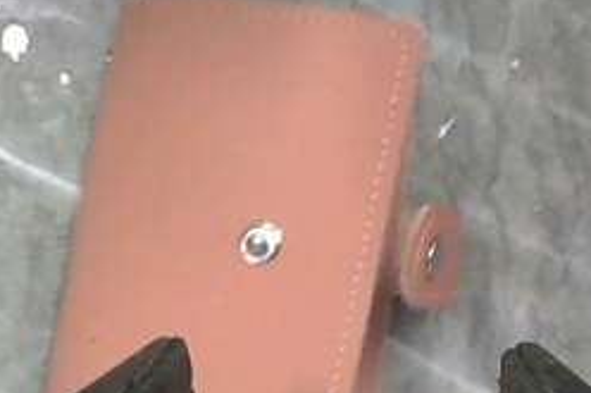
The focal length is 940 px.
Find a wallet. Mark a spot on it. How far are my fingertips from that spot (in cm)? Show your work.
Where the fingertips would meet: pixel (360, 351), depth ≈ 14.9 cm
Wallet: pixel (249, 229), depth ≈ 19.8 cm
Forward = object depth − fingertip depth = 19.8 − 14.9 = 4.9 cm
Right of the fingertips ≈ -2.5 cm
Down from the fingertips ≈ -2.0 cm
Distance = √(forward² + right² + down²) = √(4.9² + (-2.5)² + (-2.0)²) = 5.9 cm
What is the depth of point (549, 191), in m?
0.24
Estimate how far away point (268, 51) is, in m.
0.20
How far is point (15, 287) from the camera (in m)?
0.23
